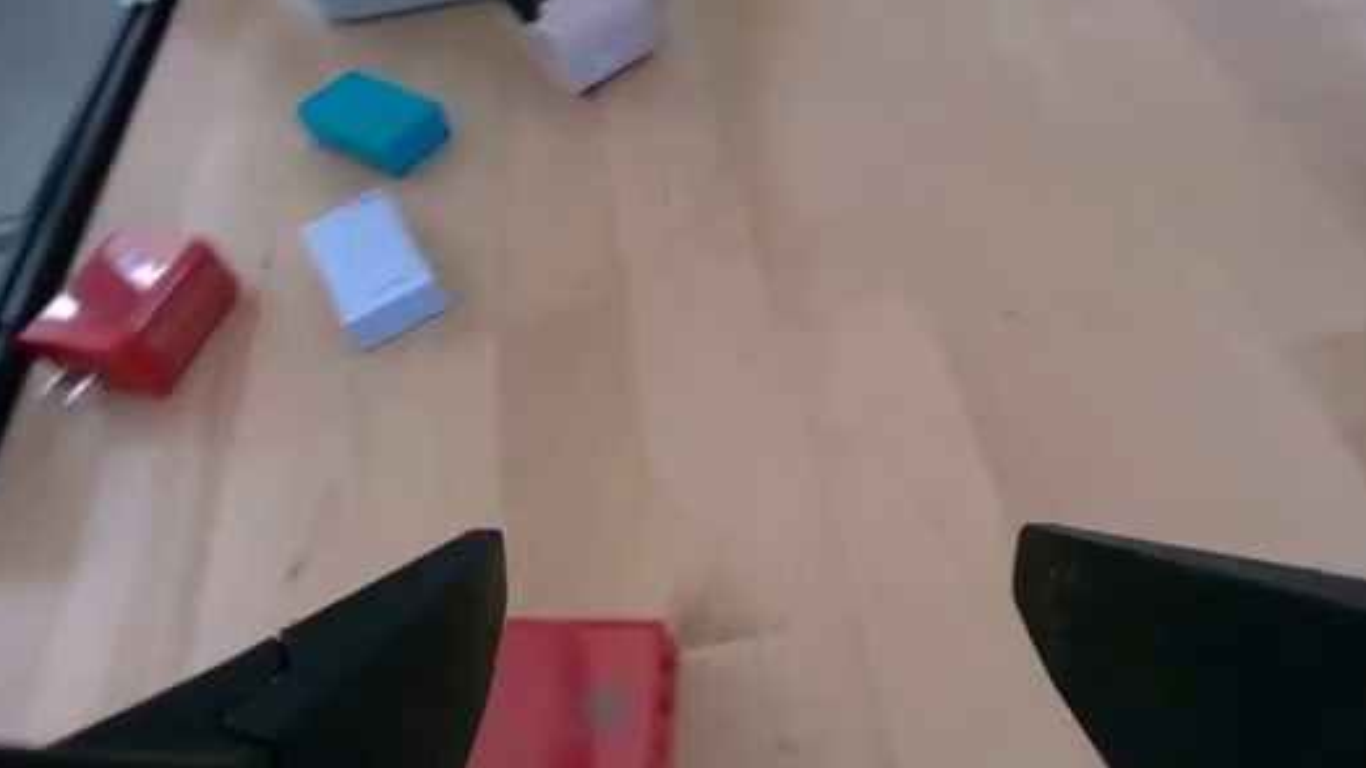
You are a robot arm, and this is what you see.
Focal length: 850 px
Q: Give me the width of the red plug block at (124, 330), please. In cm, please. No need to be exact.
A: 6 cm
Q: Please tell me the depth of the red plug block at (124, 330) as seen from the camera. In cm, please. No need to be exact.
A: 29 cm
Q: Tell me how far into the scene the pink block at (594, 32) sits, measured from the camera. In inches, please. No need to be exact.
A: 14 in
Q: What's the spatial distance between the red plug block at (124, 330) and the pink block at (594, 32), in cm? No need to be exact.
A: 21 cm
